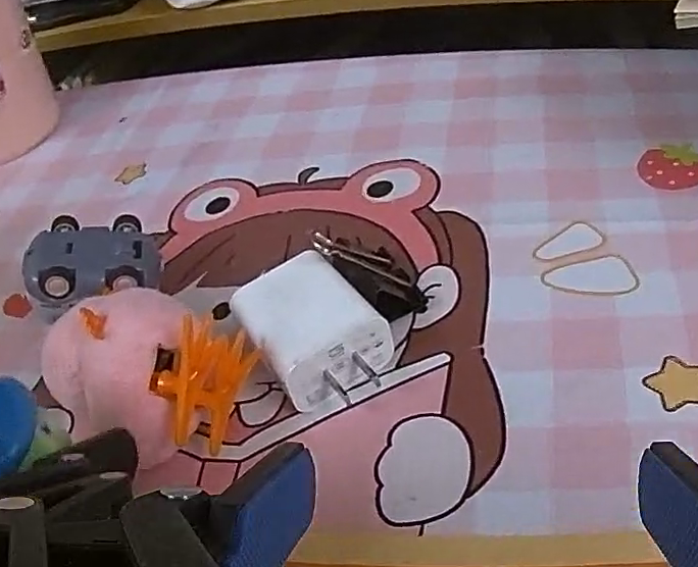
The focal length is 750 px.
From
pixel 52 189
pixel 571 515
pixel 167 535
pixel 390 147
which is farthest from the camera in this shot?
pixel 52 189

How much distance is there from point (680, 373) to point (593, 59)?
0.26 m

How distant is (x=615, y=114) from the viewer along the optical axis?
1.282 ft

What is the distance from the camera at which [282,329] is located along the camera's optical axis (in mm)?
276

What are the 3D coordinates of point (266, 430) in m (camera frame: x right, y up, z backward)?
(-0.031, -0.054, -0.277)

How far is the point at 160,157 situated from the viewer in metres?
0.45

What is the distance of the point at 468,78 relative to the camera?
44.8 centimetres

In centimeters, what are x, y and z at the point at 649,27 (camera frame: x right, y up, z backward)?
(20.5, 18.0, -48.0)

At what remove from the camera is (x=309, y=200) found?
0.38 meters

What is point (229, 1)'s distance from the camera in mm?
516

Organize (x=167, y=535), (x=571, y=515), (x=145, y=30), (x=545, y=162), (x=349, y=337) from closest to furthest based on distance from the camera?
1. (x=167, y=535)
2. (x=571, y=515)
3. (x=349, y=337)
4. (x=545, y=162)
5. (x=145, y=30)

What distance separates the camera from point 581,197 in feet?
1.13

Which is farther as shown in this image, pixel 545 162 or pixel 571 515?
pixel 545 162

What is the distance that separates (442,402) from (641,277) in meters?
0.10

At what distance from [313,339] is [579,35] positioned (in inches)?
13.62

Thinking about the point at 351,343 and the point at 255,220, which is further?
the point at 255,220

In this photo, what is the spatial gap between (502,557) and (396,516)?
3.8 cm

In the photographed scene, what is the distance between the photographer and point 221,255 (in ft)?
1.19

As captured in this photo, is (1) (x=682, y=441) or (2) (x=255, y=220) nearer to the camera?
(1) (x=682, y=441)

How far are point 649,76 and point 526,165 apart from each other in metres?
0.12

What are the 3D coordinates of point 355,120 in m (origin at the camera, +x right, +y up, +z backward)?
(0.003, 0.093, -0.433)

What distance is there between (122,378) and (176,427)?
0.080 feet

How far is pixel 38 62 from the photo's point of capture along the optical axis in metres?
0.49
